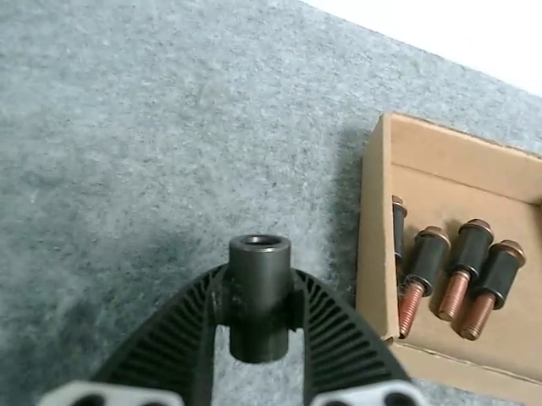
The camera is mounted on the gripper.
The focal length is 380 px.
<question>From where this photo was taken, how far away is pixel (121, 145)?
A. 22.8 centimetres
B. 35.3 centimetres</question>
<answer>A. 22.8 centimetres</answer>
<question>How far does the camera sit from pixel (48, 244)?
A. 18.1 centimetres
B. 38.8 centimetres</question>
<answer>A. 18.1 centimetres</answer>
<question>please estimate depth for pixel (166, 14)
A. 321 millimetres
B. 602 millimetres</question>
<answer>A. 321 millimetres</answer>
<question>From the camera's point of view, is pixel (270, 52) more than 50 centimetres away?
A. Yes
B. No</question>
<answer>B. No</answer>
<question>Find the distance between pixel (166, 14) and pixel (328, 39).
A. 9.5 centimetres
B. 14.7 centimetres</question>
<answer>B. 14.7 centimetres</answer>
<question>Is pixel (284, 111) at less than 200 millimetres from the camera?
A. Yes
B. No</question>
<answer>B. No</answer>
